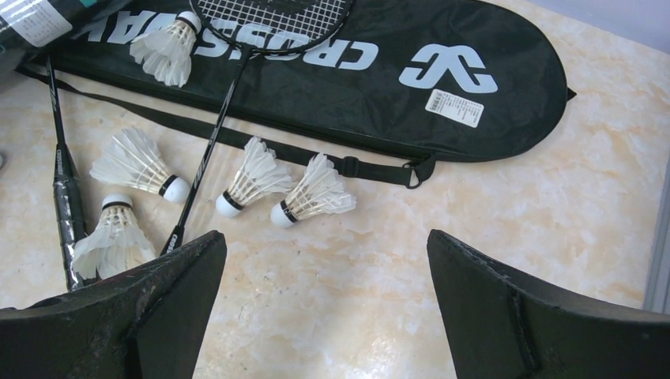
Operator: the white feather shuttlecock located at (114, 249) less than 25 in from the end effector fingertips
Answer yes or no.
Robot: yes
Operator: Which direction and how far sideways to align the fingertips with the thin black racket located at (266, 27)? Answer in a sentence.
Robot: Centering the tool tip on the thin black racket located at (266, 27) calls for a sideways translation of 3.1 in left.
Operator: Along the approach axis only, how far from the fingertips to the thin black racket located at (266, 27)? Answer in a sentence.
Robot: The forward offset of the thin black racket located at (266, 27) from the gripper's fingertips along the gripper's pointing direction is 13.3 in.
